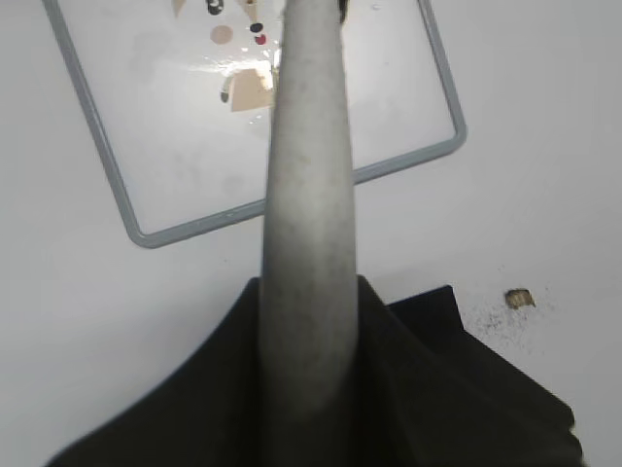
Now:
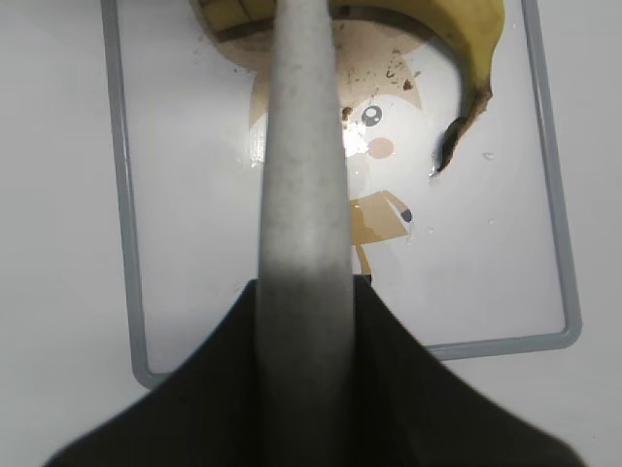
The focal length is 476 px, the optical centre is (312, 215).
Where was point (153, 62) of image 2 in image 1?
out of view
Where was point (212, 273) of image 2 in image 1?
[174, 144]
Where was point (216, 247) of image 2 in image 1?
[172, 122]
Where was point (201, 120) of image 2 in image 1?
[134, 14]
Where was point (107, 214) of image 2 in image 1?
[70, 112]
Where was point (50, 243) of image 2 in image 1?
[25, 146]
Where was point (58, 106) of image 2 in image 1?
[2, 24]
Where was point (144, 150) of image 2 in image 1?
[89, 49]
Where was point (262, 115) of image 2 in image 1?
[186, 1]
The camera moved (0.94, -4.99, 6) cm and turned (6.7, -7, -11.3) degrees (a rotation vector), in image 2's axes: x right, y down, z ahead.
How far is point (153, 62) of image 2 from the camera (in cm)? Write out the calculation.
Match in image 1: out of view, so can't triangulate
Depth: about 24.8 cm
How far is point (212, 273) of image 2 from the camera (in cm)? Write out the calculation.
Match in image 1: (174, 144)
Lens distortion: small
With the camera's turn undone = (174, 144) rotated by (-6.7, 7, 11.3) degrees = (247, 182)
Disparity in y = 182 - 273 = -91 px
Pixels from centre = 182 - 215 = -33 px
Depth = (focal length * move down - pixels from centre * move ahead) / disparity = (476 * (-4.99) - (-33) * 6) / (-91) = (-2375.24 - (-198)) / (-91) = -2177.24 / (-91) = 23.9 cm
